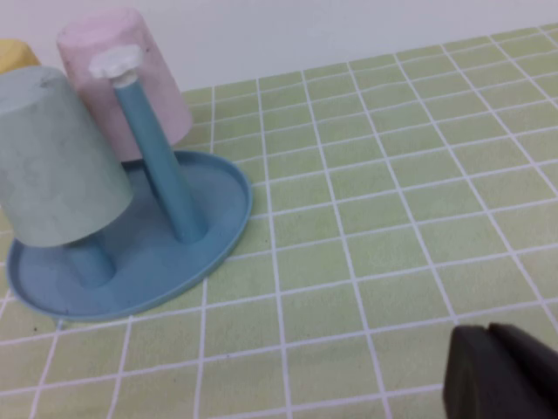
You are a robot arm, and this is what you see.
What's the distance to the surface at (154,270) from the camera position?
0.38 metres, roughly.
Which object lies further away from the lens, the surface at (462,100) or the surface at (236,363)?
Looks like the surface at (462,100).
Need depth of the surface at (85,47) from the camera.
Depth: 0.34 metres.
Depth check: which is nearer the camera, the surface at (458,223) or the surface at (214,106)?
That's the surface at (458,223).
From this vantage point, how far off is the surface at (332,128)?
0.49 metres.
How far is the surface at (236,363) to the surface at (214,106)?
I'd say 0.31 metres.
